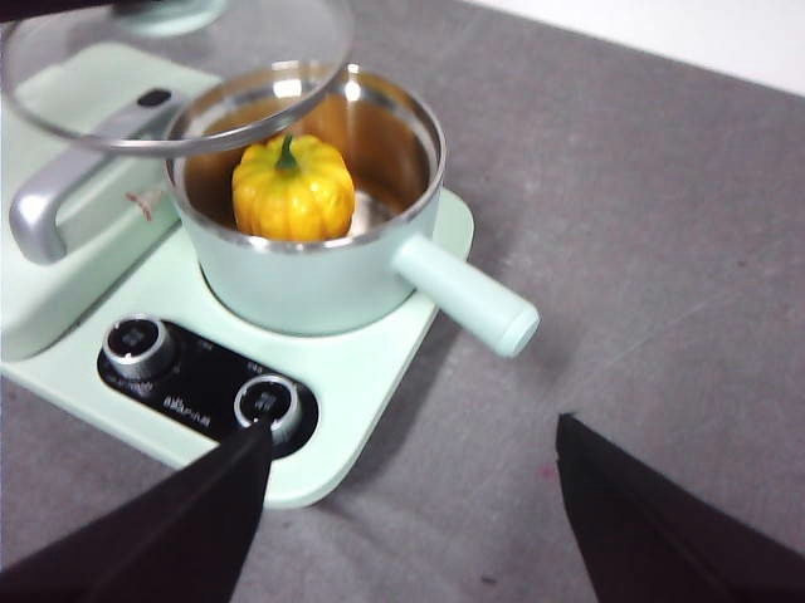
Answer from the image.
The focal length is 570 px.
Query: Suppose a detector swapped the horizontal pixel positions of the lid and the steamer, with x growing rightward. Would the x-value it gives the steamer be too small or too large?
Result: too small
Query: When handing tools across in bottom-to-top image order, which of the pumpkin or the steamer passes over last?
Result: the pumpkin
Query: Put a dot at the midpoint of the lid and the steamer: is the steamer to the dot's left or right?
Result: right
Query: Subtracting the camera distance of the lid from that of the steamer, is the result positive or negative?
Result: negative
